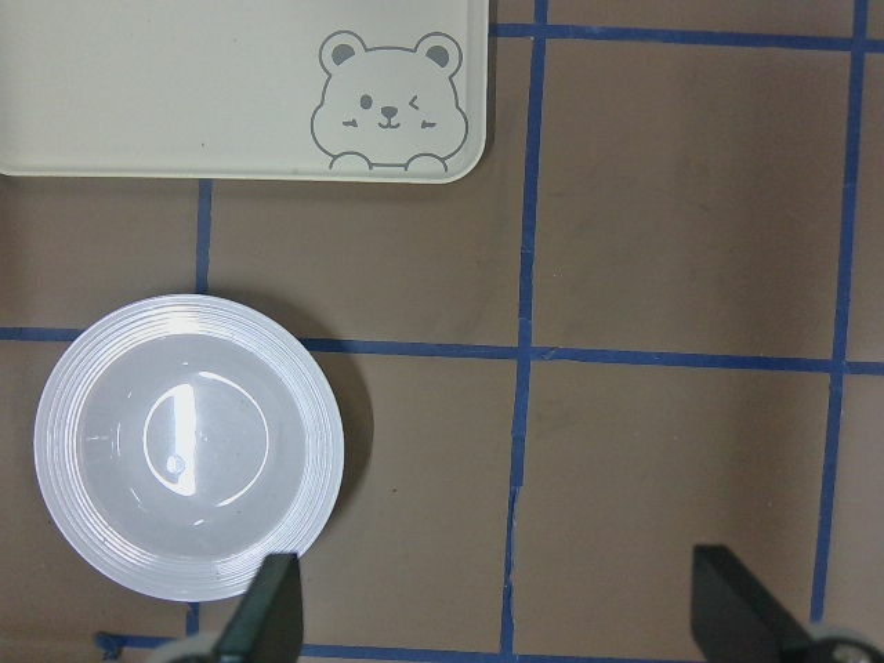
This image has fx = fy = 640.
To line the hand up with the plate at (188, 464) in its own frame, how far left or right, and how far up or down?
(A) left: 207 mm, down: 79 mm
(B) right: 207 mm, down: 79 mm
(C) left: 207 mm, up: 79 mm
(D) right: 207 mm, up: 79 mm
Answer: A
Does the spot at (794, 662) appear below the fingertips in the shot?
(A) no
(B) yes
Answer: B
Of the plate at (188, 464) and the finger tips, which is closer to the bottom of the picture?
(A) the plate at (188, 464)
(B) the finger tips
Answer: B
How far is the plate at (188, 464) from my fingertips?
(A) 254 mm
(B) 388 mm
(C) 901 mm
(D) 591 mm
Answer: B
